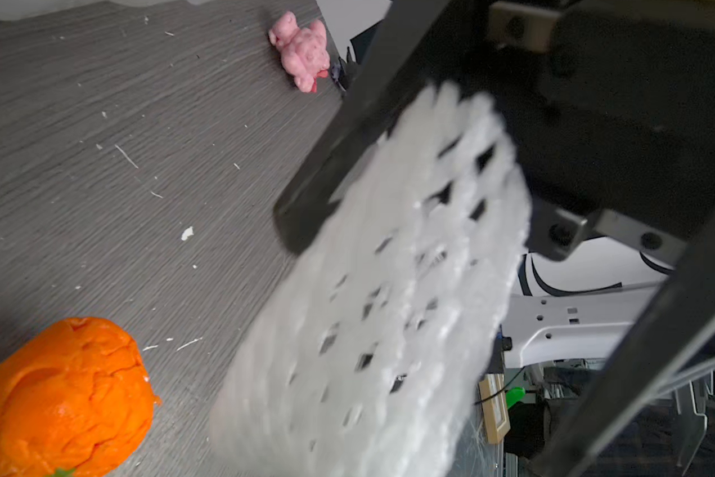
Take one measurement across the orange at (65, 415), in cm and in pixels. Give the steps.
True span ~ 5.7 cm
Endpoints: (17, 351), (109, 472)
Span in pixels = sqrt((109 - 17)**2 + (472 - 351)**2) = 152 px
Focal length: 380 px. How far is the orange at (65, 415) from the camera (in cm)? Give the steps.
Depth = focal length * true span / span in pixels = 380 * 5.7 / 152 = 14.2 cm
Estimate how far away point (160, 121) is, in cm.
26.5
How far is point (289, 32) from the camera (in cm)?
38.4
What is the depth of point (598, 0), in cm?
8.6
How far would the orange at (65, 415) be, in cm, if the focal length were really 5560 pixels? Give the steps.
Depth = focal length * true span / span in pixels = 5560 * 5.7 / 152 = 208.5 cm
